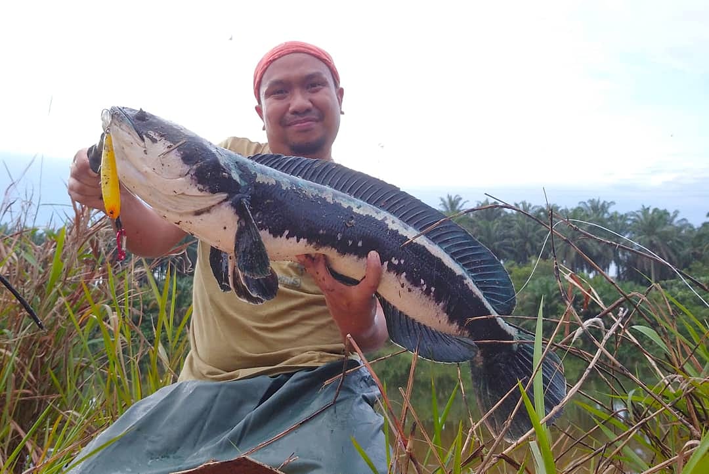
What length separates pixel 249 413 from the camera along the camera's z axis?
96.6 inches

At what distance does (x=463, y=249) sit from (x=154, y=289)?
6.11 feet

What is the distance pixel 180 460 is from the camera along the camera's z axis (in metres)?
2.30

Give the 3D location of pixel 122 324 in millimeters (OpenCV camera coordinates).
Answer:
(-1373, 518, 3262)

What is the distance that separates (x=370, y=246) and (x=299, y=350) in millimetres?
750

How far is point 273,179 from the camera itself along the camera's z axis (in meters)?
2.16

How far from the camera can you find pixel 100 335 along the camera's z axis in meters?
4.68

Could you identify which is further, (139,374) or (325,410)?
(139,374)

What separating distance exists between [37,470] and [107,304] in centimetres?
143

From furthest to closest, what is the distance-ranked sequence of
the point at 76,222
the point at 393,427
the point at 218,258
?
the point at 76,222 → the point at 218,258 → the point at 393,427

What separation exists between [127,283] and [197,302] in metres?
1.21

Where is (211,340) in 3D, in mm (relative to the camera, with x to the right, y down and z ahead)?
(-729, 526, 2803)

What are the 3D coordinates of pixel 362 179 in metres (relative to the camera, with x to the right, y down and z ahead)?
(0.03, -0.24, 2.35)

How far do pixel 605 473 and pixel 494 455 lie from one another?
357mm

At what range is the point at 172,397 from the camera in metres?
2.64

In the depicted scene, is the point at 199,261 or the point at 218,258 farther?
the point at 199,261

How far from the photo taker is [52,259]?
373 centimetres

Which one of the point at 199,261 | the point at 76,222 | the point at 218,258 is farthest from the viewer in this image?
the point at 76,222

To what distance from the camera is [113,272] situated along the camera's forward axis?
407 cm

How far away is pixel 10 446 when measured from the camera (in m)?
3.13

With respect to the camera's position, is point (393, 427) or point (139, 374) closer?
point (393, 427)

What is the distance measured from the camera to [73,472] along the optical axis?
2248mm

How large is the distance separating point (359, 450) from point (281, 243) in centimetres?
96
